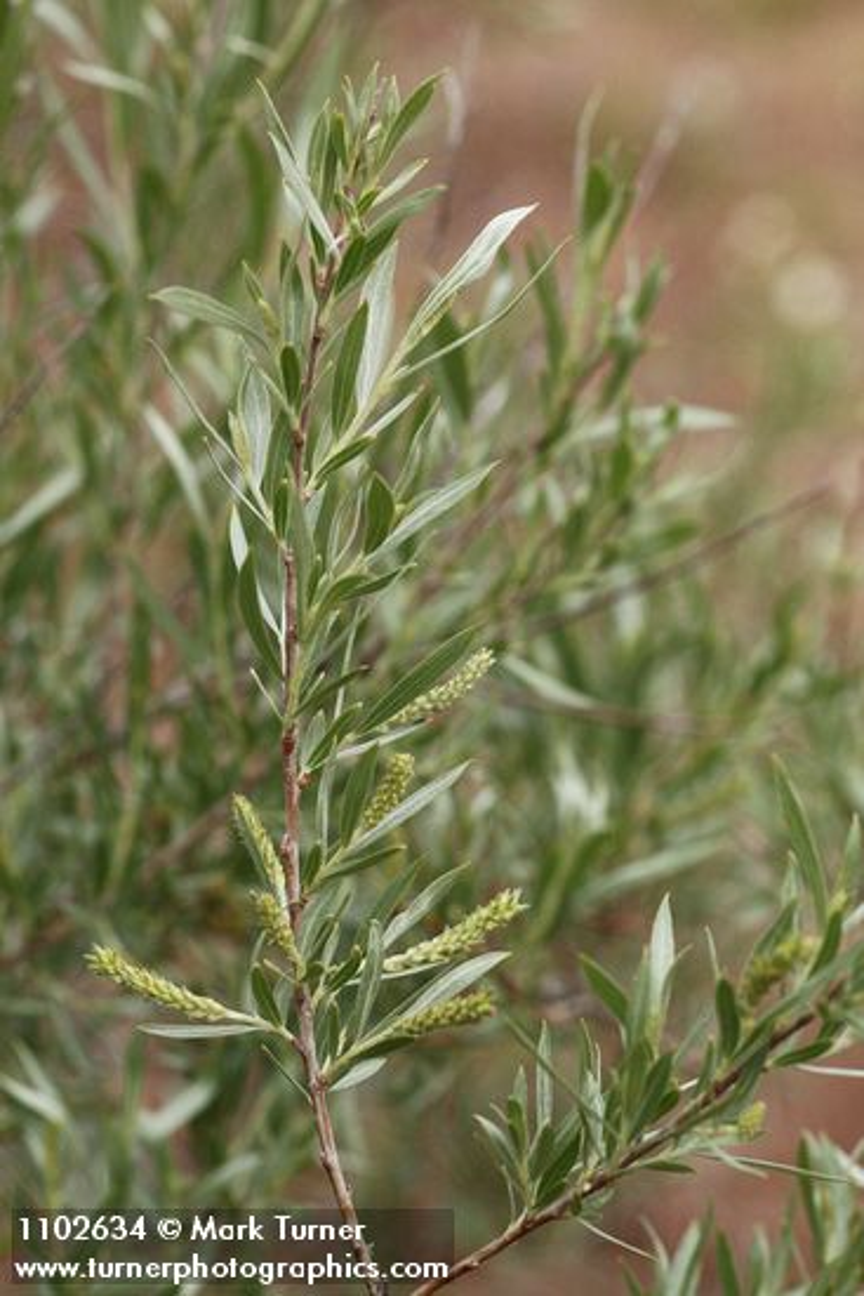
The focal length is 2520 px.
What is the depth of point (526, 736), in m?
1.026
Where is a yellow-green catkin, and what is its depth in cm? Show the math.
Location: (154, 986)
Edge pixels: (85, 955), (229, 1019)
Size in the image = sqrt((229 - 85)^2 + (1019 - 955)^2) = 158 px
True size: about 3.3 cm
Depth = focal length * true size / size in the image = 2520 * 3.3 / 158 = 52.6 cm
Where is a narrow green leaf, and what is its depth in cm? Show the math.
Location: (803, 844)
Edge pixels: (778, 762), (825, 922)
Size in the image = sqrt((825 - 778)^2 + (922 - 762)^2) = 167 px
True size: about 3.7 cm
Depth = focal length * true size / size in the image = 2520 * 3.7 / 167 = 55.8 cm
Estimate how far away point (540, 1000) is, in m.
0.962
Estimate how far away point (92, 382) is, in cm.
94.0
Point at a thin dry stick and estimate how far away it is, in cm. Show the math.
Location: (688, 559)
Edge pixels: (533, 630), (832, 488)
Size in the image = sqrt((832 - 533)^2 + (630 - 488)^2) = 331 px
True size: about 12.3 cm
Depth = focal length * true size / size in the image = 2520 * 12.3 / 331 = 93.6 cm
